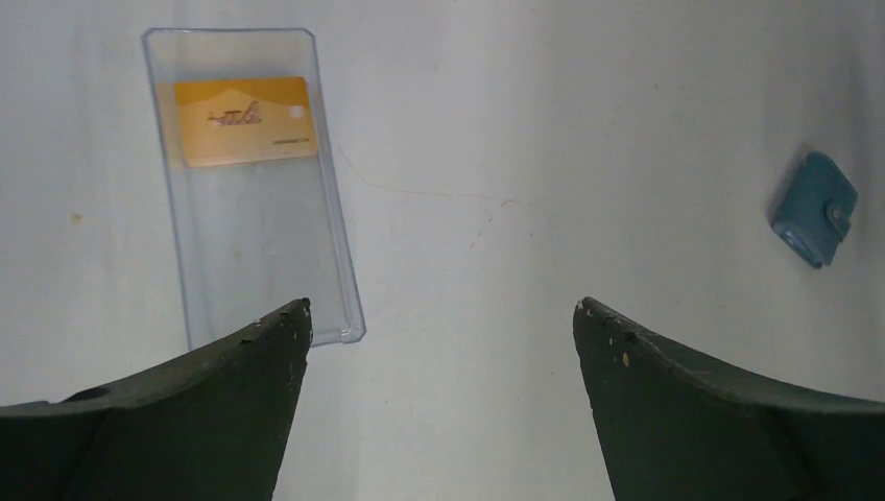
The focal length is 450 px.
Input: From the fingertips, how far forward (along the gripper axis) is the orange credit card at pixel [245, 119]?
Output: 8 in in the pointing direction.
Input: Find the left/right offset of the orange credit card at pixel [245, 119] relative to the tips of the gripper.
Output: Something like 5 in to the left.
